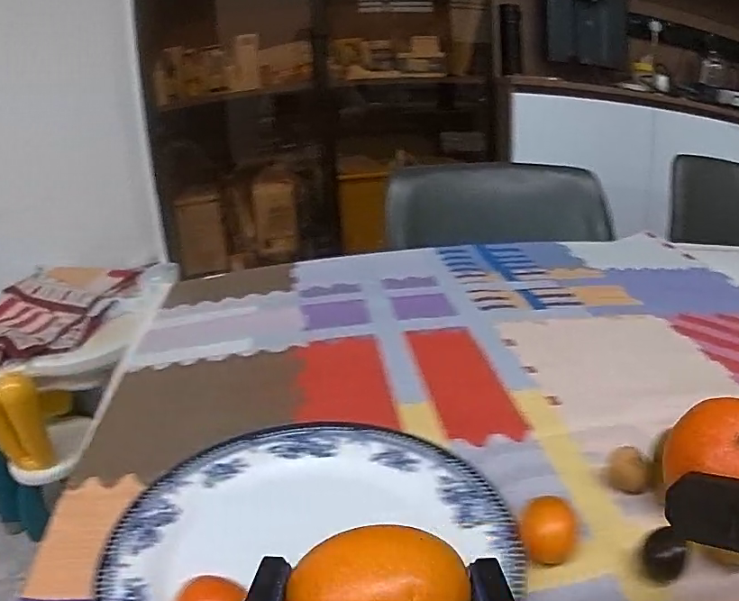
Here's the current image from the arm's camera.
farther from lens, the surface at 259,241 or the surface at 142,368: surface at 259,241
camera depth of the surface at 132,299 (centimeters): 129.7
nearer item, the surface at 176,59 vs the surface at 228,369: surface at 228,369
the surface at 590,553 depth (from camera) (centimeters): 24.9
